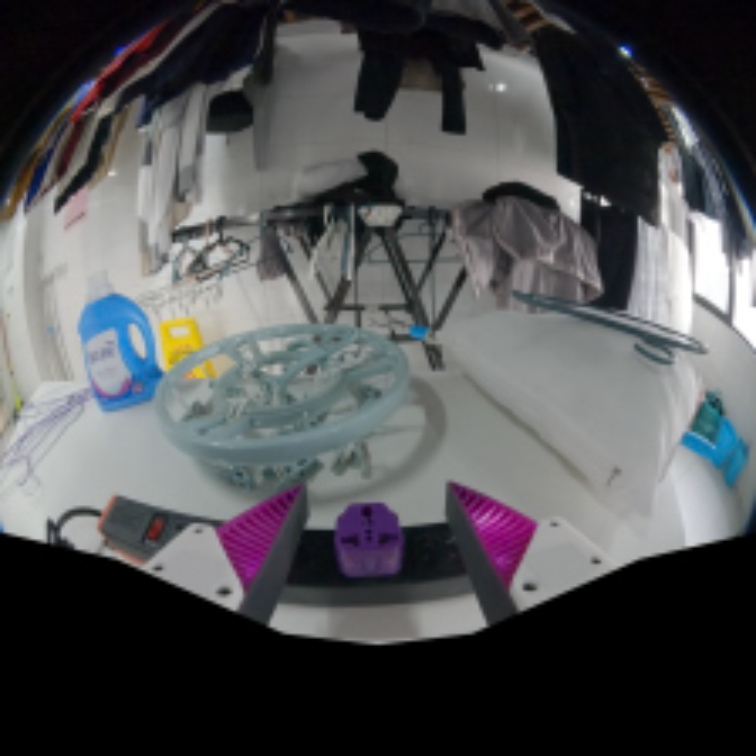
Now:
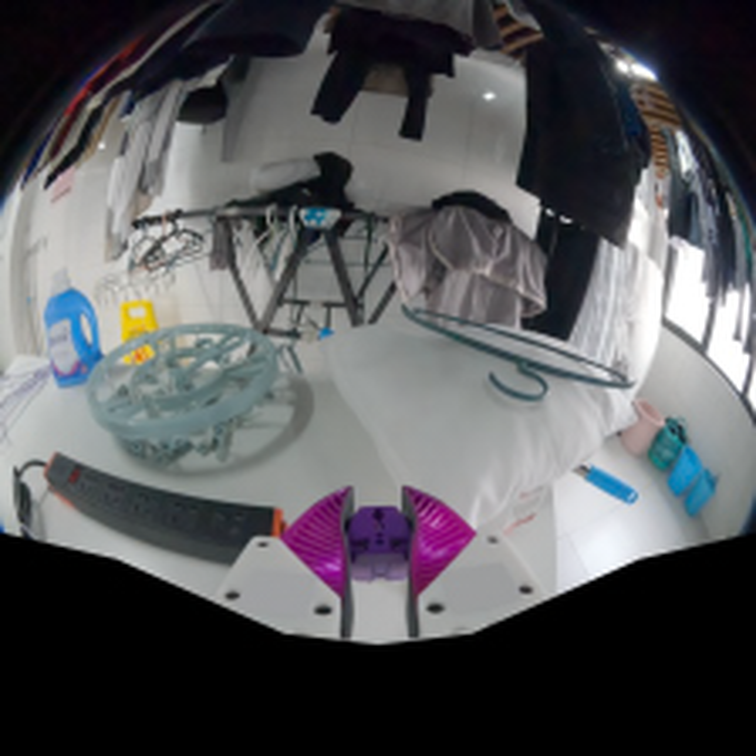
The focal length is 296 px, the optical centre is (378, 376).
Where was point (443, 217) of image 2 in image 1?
[502, 208]
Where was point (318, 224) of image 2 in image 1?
[379, 222]
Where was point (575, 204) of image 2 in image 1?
[612, 187]
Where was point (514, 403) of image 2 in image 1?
[658, 367]
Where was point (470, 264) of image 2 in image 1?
[536, 253]
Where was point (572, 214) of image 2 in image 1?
[611, 197]
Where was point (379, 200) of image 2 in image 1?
[424, 197]
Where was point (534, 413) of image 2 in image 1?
[671, 375]
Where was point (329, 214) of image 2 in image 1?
[389, 210]
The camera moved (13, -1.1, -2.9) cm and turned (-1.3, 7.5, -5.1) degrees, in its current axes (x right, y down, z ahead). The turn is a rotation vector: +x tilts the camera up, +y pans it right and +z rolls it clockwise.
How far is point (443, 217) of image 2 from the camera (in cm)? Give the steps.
Match in image 1: (502, 208)
Lens distortion: too large to triangulate
Depth by eye ≈ 84.3 cm
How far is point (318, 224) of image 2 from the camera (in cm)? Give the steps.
Match in image 1: (379, 222)
Lens distortion: too large to triangulate
Depth by eye ≈ 83.8 cm
